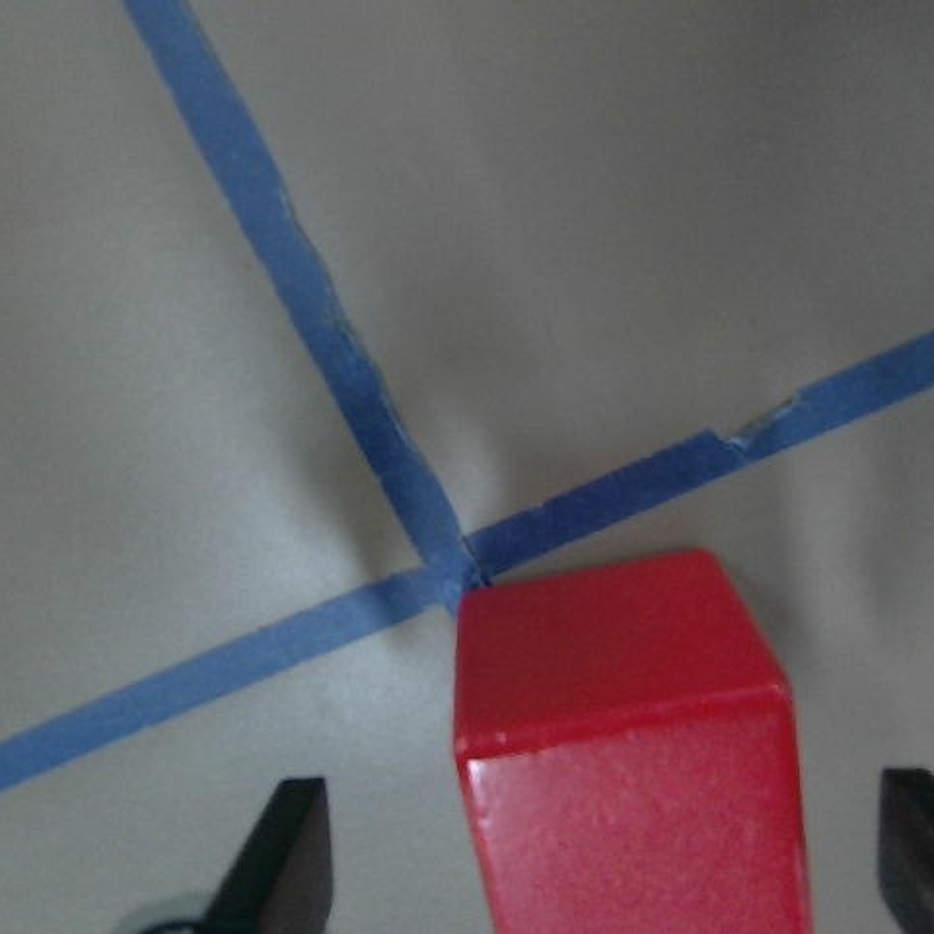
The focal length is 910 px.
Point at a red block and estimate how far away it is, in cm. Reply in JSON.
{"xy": [625, 724], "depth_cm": 12.6}
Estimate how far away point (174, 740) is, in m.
0.18
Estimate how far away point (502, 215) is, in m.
0.15
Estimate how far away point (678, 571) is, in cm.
16.3
